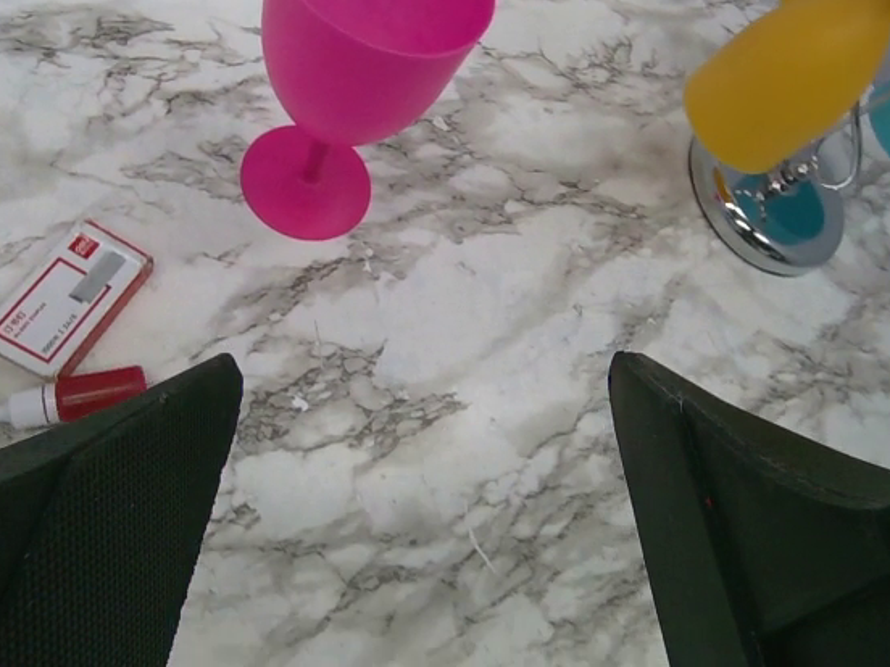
Is a finger opening of 9 cm too small for the small red-and-white box at [50, 321]? Answer in JSON.
=> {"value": false}
Considering only horizontal position, should the red-capped vial be moved right or left to be centred in the frame? Answer in JSON.
=> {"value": "right"}
what's the camera-frame offset from the red-capped vial at [74, 397] to the small red-and-white box at [50, 321] (left/right, up/down, forward/back)? (Unit: centimeters) Count left and down and forward as positive. Answer in JSON.
=> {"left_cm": 1.6, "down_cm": -3.2, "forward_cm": 0.9}
